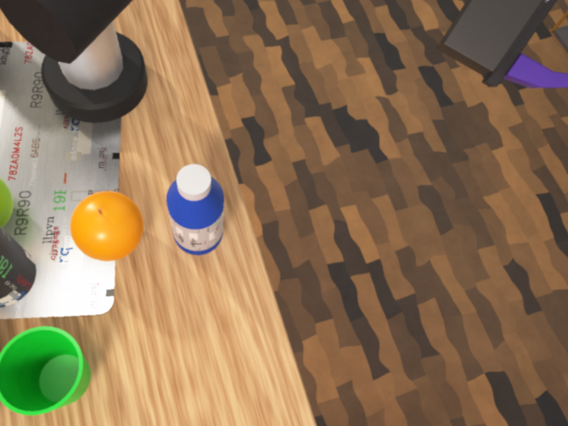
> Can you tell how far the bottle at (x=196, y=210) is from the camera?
About 464 mm
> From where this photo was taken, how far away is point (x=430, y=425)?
About 1321 mm
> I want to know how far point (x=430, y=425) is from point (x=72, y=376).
About 1084 mm
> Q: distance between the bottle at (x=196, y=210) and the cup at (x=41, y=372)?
About 220 mm
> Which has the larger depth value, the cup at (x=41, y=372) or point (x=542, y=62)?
Point (x=542, y=62)
